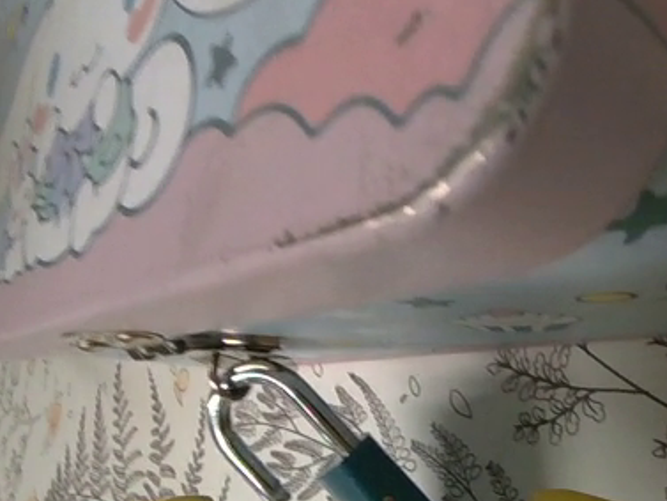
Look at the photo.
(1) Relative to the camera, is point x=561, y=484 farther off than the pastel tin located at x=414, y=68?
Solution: Yes.
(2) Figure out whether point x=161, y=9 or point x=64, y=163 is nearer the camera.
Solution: Point x=161, y=9.
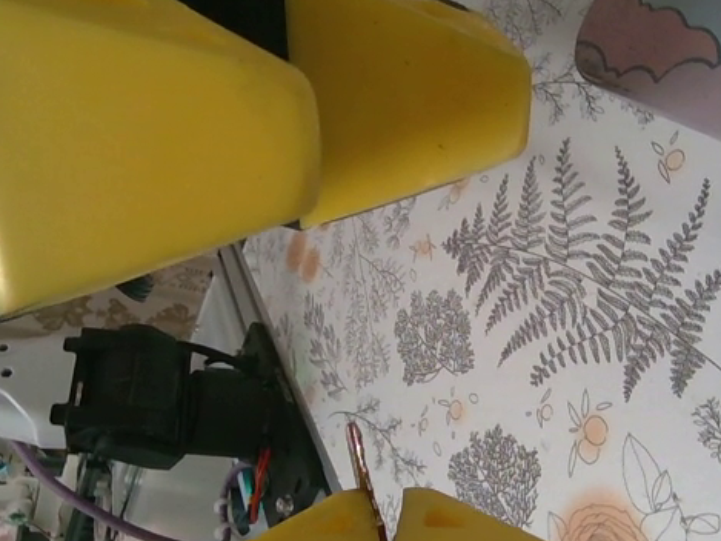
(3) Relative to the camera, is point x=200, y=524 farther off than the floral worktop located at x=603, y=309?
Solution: Yes.
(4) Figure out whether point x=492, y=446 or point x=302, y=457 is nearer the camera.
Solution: Point x=492, y=446.
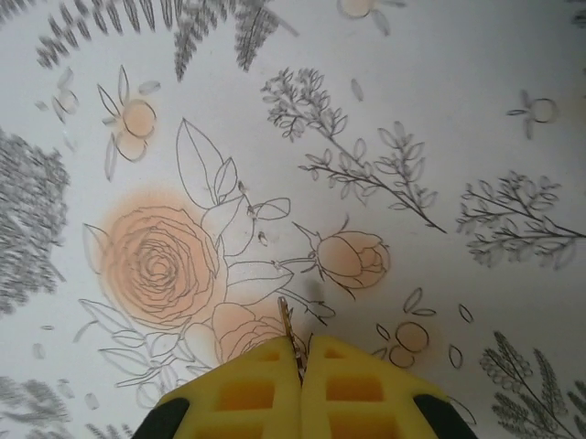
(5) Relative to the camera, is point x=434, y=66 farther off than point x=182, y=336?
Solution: No.
